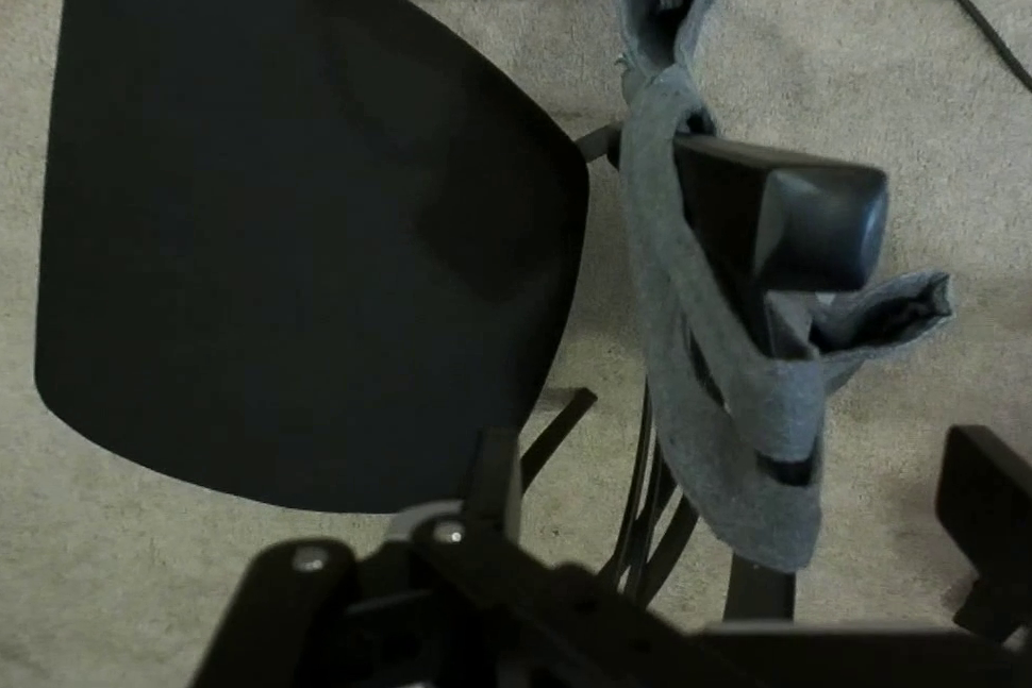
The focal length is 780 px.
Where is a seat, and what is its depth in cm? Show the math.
Position in the image: (297, 266)
Edge pixels: (42, 234), (577, 270)
Apparent span = sqrt((577 - 42)**2 + (270 - 234)**2) = 536 px
True span ~ 43.4 cm
Depth = focal length * true span / apparent span = 780 * 43.4 / 536 = 63.2 cm
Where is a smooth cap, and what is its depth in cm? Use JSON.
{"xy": [820, 228], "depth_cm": 15.1}
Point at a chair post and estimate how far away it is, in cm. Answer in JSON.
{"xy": [726, 203], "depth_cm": 18.0}
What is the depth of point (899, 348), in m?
0.408
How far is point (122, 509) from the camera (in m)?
1.319
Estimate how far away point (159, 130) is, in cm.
58.7
